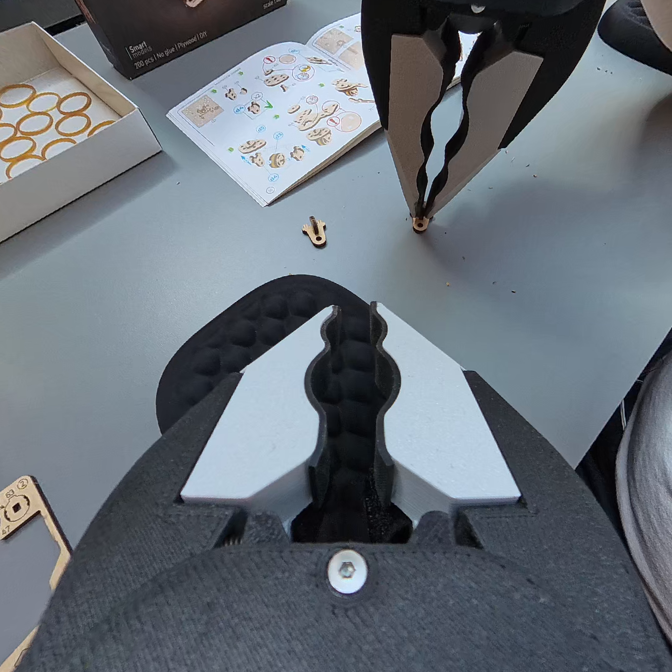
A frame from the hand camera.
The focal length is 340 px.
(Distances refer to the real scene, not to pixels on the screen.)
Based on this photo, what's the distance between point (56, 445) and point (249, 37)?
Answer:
around 39.0 centimeters
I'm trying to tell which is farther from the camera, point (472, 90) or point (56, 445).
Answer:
point (56, 445)
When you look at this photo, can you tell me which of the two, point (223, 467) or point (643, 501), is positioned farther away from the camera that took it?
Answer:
point (643, 501)
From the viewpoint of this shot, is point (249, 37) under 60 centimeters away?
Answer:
yep
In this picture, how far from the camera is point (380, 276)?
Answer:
around 21.6 centimeters
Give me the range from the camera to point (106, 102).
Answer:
around 30.1 centimeters
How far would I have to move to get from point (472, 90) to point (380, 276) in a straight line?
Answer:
around 10.4 centimeters
